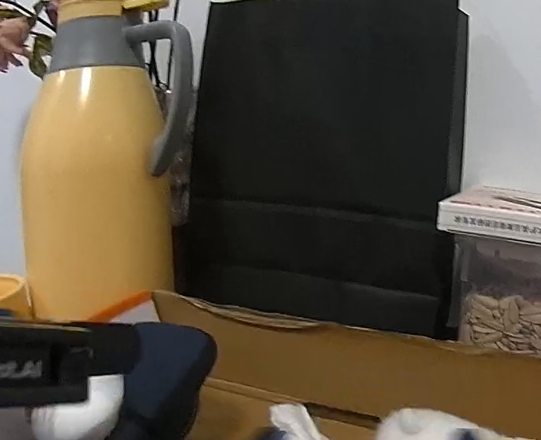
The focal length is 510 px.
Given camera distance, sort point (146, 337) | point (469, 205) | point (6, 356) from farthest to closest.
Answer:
1. point (469, 205)
2. point (146, 337)
3. point (6, 356)

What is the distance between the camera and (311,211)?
46.0 cm

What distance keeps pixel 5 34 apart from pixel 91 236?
26.6 cm

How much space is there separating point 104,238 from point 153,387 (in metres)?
0.185

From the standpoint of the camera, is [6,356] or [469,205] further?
[469,205]

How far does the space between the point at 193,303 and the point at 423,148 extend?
217 millimetres

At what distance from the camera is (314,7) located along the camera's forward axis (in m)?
0.443

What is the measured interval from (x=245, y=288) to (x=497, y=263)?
0.239 m

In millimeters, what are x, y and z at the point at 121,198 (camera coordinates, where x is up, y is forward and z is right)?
(20, 403, -120)

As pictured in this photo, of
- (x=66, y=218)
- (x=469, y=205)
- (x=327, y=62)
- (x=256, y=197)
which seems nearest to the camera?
(x=469, y=205)

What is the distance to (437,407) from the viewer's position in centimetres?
30.2

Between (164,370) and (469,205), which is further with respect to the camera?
(469,205)

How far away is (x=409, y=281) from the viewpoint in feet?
1.382

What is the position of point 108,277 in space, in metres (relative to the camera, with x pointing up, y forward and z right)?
(-0.042, 0.405, -0.133)

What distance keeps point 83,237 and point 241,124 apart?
18.3 cm

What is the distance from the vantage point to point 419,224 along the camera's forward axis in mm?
411

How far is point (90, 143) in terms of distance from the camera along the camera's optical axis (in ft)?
1.277

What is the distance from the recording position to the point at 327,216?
45.2cm

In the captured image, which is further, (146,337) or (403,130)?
(403,130)

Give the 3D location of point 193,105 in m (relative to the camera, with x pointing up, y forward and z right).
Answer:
(0.117, 0.511, -0.080)

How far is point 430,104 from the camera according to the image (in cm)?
39.3

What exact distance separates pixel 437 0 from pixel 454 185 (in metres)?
0.157

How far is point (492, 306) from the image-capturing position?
38.1 cm
